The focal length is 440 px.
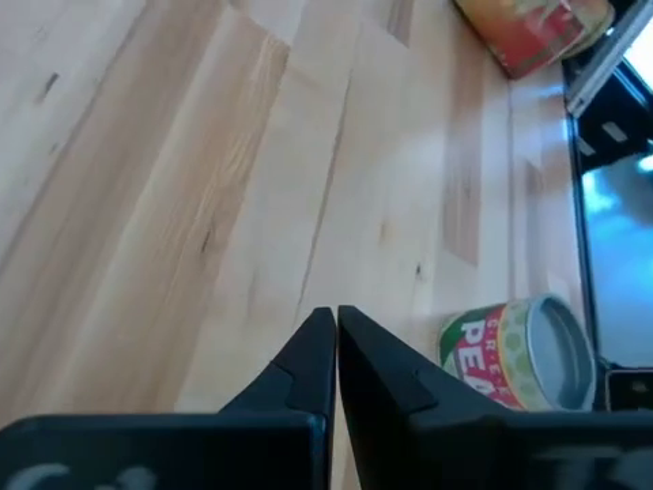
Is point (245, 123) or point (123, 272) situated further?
point (245, 123)

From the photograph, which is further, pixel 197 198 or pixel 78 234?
pixel 197 198

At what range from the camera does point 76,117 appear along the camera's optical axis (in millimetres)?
175

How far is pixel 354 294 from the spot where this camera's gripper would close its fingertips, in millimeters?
130

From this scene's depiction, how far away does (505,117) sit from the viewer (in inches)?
16.13

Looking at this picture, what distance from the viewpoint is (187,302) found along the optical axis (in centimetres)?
18.1

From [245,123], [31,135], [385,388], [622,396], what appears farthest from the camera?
[622,396]

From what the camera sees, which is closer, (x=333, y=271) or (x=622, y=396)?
(x=333, y=271)

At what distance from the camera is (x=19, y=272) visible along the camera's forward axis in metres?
0.147

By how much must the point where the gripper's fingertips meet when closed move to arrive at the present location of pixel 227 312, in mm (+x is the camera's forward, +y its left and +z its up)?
(82, 46, -9)

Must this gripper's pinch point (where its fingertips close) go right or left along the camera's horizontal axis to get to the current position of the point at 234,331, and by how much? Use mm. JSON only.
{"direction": "left", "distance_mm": 42}

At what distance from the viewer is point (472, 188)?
0.341m

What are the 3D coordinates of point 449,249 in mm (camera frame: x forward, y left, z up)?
(301, -81, -3)

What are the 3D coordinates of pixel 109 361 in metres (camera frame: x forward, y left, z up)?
(0.157, 0.080, -0.043)

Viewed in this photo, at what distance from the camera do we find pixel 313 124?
0.258 metres

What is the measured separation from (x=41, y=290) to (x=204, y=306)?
0.062 meters

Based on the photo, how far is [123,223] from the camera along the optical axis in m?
0.174

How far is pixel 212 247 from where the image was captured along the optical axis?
0.196 m

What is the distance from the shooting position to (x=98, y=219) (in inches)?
6.65

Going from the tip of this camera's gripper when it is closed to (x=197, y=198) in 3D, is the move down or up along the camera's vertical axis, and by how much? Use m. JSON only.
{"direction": "up", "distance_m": 0.042}

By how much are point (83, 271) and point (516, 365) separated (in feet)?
0.667

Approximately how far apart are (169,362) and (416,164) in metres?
0.211

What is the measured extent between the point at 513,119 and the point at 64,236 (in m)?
0.391

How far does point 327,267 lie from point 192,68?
122mm

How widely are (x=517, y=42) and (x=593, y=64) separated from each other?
0.485 feet

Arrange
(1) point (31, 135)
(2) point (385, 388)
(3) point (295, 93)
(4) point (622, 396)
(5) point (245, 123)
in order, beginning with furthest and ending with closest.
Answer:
(4) point (622, 396)
(3) point (295, 93)
(5) point (245, 123)
(1) point (31, 135)
(2) point (385, 388)

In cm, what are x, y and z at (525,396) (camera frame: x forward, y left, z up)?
(22.6, -9.9, -7.6)
